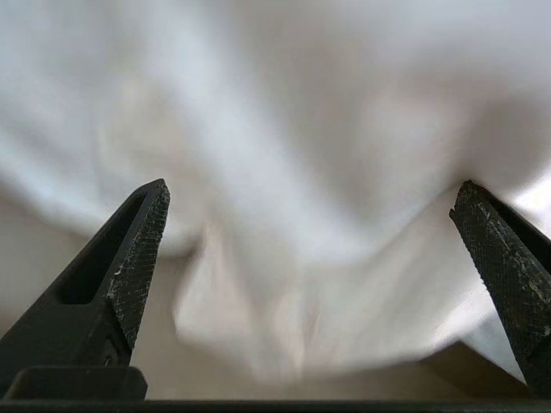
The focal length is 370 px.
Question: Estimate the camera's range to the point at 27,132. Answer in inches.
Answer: 16.9

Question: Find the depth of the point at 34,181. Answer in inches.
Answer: 18.9

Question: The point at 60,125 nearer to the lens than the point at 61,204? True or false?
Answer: True

